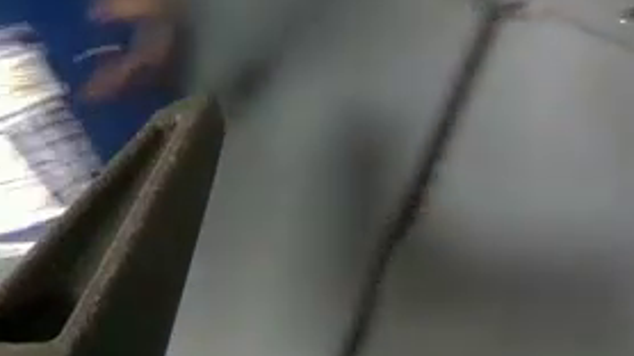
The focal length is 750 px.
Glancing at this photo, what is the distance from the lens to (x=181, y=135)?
10.9 centimetres

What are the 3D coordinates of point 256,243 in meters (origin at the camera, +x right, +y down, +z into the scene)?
(-0.012, 0.014, 0.164)

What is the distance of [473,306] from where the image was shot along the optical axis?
0.156 meters

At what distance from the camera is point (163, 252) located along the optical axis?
103 mm

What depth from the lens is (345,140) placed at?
176 millimetres

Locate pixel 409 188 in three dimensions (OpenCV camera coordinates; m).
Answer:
(0.022, 0.002, 0.170)

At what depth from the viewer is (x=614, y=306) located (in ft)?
0.509

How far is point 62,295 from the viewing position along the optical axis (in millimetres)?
91

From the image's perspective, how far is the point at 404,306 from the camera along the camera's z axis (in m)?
0.157

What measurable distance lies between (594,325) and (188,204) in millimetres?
92

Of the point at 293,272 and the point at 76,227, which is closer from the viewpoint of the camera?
the point at 76,227

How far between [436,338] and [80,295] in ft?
0.270

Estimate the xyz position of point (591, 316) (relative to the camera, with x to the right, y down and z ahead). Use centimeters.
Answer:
(5.9, 3.0, 15.4)

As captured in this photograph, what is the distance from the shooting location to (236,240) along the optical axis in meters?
0.165

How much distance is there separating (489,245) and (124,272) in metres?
0.093

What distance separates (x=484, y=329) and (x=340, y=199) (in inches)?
1.67

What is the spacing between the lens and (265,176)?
17.2 cm

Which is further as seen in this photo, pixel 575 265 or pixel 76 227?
pixel 575 265

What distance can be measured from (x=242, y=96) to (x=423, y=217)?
0.172 ft

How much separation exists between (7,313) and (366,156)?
10.0 cm
